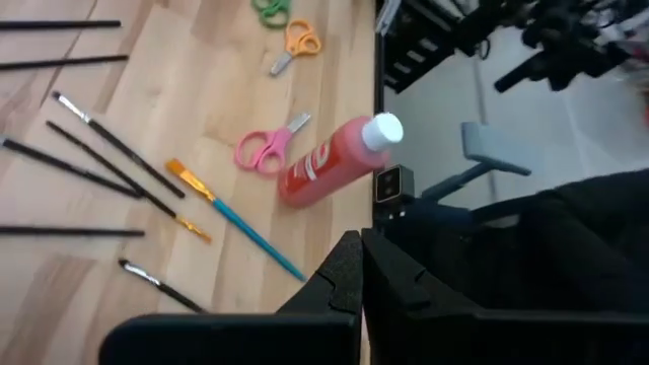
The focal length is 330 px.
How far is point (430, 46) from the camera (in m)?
0.730
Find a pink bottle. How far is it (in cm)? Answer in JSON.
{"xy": [352, 153], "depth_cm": 27.5}
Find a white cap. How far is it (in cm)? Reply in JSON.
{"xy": [381, 132], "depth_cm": 26.1}
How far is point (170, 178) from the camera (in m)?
0.318
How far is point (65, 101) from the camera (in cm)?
28.8
